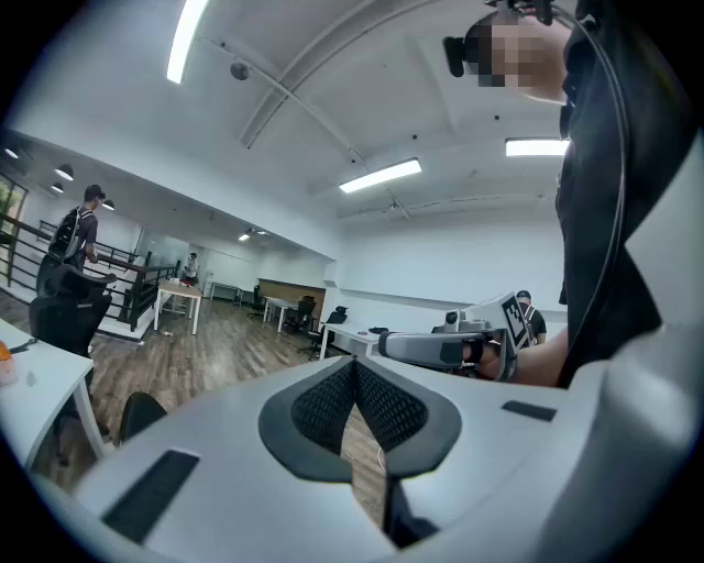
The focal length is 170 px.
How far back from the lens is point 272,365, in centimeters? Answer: 226.8 cm.
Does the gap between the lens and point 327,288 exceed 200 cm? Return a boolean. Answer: True
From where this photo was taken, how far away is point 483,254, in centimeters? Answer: 236.1 cm.
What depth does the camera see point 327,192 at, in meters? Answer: 3.258 m.
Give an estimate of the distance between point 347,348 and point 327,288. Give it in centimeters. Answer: 158.7 cm.
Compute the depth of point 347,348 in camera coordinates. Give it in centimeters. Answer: 362.8 cm.
